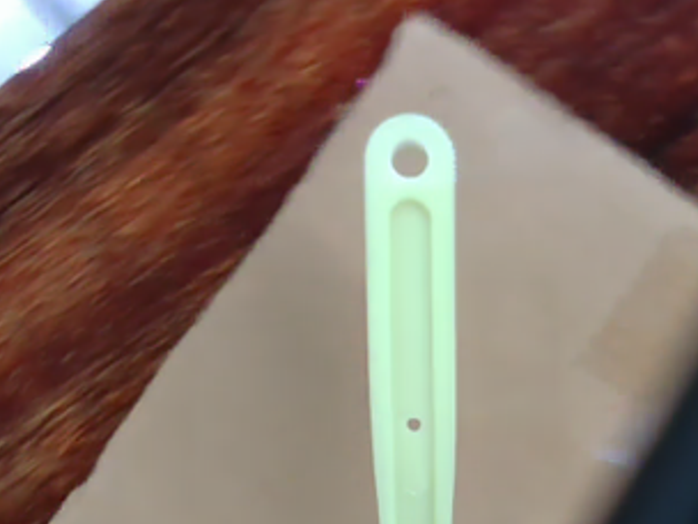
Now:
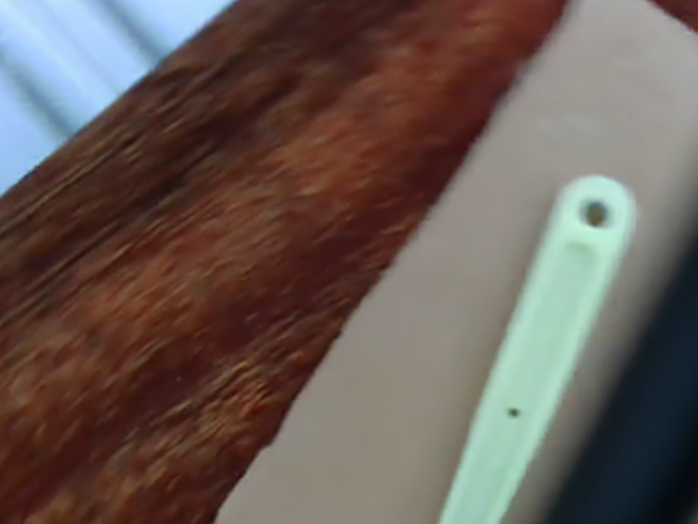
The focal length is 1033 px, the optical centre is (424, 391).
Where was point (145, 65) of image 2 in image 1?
out of view
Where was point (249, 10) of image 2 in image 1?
[69, 50]
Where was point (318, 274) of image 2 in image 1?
[136, 315]
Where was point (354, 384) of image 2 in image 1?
[168, 428]
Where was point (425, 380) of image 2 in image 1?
[240, 424]
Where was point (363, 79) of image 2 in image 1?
[183, 118]
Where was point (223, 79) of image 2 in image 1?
[43, 118]
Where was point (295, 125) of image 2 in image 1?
[114, 164]
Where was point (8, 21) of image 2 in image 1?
out of view
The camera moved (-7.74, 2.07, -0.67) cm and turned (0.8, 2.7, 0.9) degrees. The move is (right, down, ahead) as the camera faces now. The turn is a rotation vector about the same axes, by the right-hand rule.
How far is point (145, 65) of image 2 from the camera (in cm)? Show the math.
In image 1: out of view, so can't triangulate
Depth by eye ≈ 34.8 cm
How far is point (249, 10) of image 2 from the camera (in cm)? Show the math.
In image 1: (69, 50)
Lens distortion: small
Corrected for the turn = (69, 50) rotated by (-0.8, -2.7, -0.9) degrees = (10, 66)
Disparity in x = 10 - 249 = -239 px
Pixels from centre = 10 - 424 = -414 px
Depth = (focal length * move right - pixels from centre * move ahead) / disparity = (1033 * (-7.74) - (-414) * (-0.67)) / (-239) = (-7995.42 - 277.38) / (-239) = -8272.8 / (-239) = 34.6 cm
